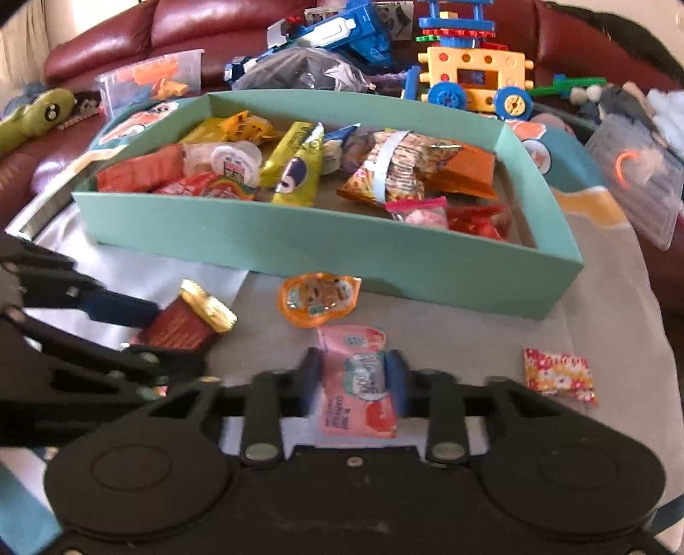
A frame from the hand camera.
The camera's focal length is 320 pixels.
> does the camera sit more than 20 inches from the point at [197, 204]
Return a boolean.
false
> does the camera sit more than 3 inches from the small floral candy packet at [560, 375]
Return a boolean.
true
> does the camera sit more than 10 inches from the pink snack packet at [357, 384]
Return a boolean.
false
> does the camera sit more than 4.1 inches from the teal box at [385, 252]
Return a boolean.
true
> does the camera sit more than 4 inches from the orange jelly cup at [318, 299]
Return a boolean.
true
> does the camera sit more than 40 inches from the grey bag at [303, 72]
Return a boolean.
false
